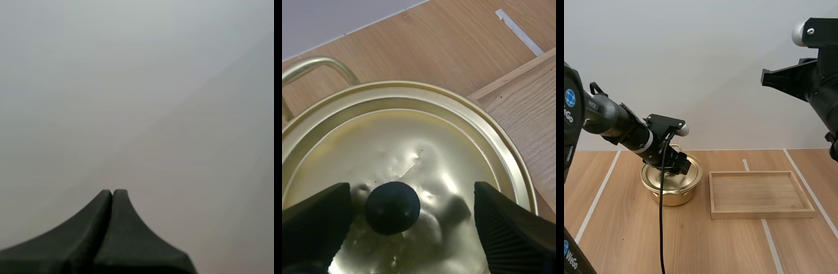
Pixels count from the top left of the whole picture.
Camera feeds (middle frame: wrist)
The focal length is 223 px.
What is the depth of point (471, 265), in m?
0.124
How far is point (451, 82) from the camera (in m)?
0.246
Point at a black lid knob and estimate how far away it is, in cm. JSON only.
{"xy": [393, 208], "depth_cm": 11.9}
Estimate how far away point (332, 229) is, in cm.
9.9
